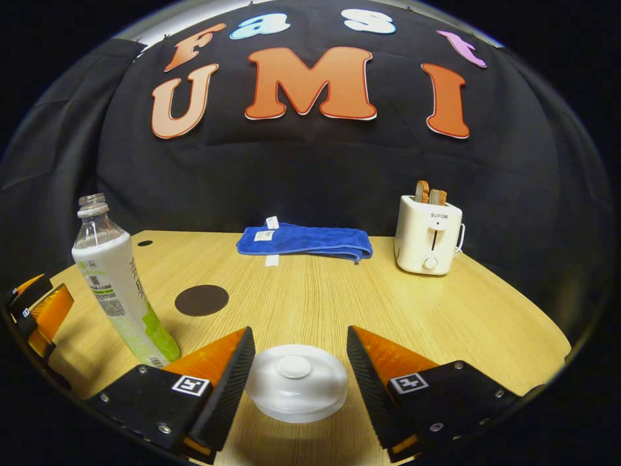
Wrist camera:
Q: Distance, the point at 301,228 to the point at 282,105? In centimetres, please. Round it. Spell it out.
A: Forty-seven centimetres
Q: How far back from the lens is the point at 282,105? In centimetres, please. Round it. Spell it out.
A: Fifty-four centimetres
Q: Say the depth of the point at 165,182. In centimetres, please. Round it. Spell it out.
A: Sixty-eight centimetres
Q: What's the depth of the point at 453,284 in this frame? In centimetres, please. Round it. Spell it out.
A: Thirty-nine centimetres
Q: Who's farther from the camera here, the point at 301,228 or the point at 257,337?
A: The point at 301,228
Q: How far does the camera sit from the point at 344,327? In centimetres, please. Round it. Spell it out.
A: Twenty-nine centimetres
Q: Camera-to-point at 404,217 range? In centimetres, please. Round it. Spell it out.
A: Forty-eight centimetres
